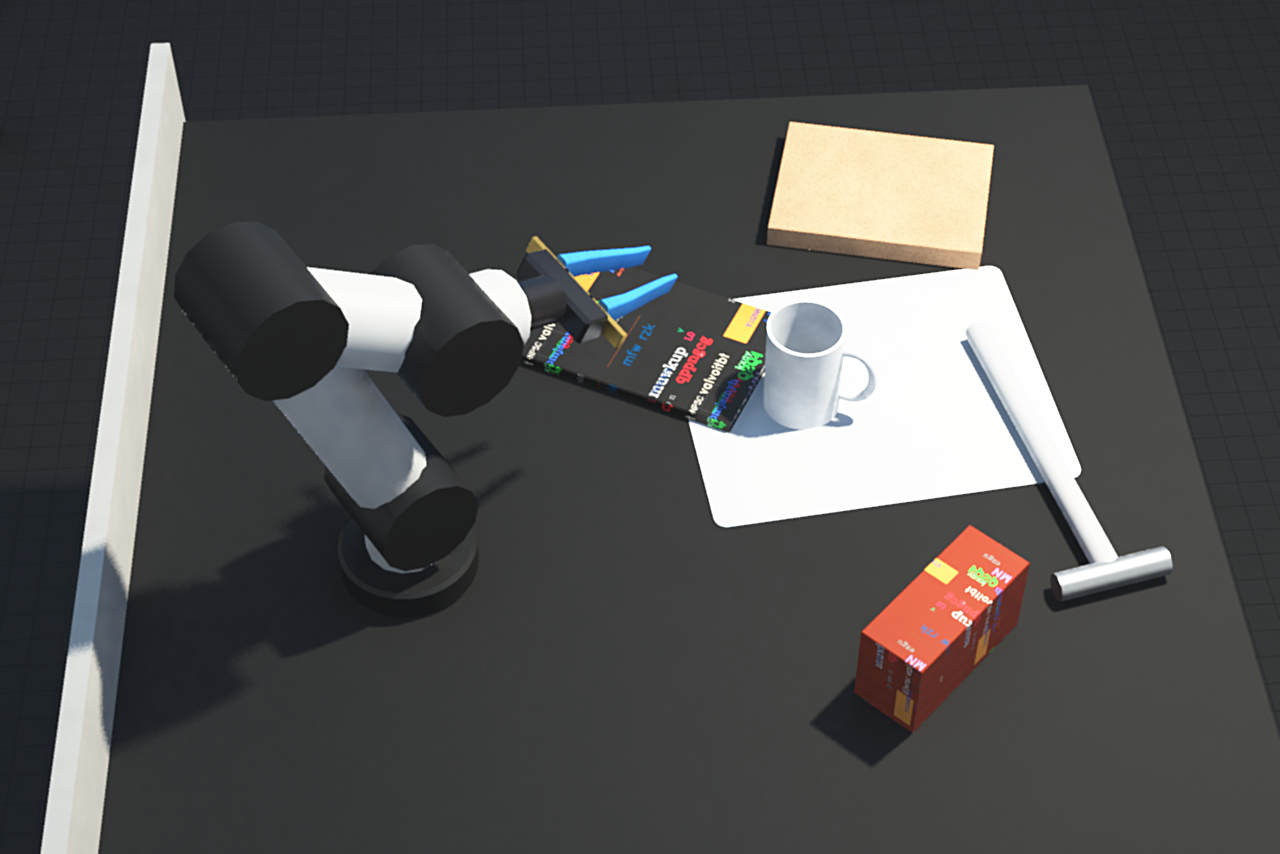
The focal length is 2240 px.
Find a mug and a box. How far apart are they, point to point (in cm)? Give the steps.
Mug: at (809, 365), depth ≈ 214.2 cm
Box: at (940, 628), depth ≈ 193.8 cm
Offset across the image ≈ 25.3 cm
Depth offset = 214.2 − 193.8 = 20.4 cm
Total distance = √(offset across the image² + depth offset²) = √(25.3² + 20.4²) = 32.5 cm
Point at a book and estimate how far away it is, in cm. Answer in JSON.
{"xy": [665, 350], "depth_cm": 226.7}
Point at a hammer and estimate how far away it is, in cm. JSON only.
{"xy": [1063, 487], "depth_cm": 212.9}
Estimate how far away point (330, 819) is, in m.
1.920
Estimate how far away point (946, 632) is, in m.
1.935
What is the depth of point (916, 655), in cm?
191.9
